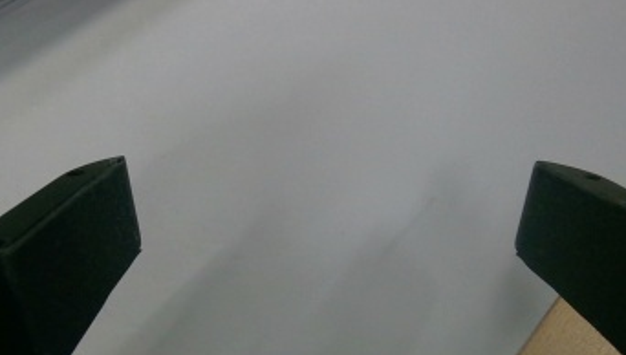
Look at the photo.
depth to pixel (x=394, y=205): 133 mm.
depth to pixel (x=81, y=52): 169 mm.
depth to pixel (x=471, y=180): 138 mm.
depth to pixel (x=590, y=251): 75 mm.
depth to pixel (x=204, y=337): 115 mm.
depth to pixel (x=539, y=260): 87 mm.
